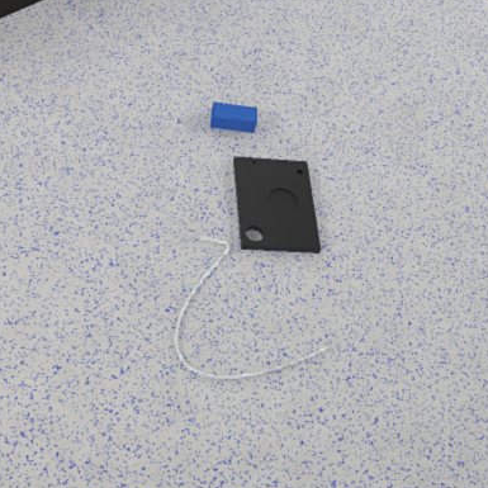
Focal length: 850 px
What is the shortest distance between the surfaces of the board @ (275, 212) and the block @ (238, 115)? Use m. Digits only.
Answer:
0.049
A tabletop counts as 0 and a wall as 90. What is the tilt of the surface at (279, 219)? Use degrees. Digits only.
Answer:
2
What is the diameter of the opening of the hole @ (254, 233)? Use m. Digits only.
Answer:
0.022
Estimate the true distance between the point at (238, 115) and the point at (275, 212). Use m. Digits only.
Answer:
0.148
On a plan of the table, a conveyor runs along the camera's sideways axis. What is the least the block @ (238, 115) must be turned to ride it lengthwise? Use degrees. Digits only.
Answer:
0
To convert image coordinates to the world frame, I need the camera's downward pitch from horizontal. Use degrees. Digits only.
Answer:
53
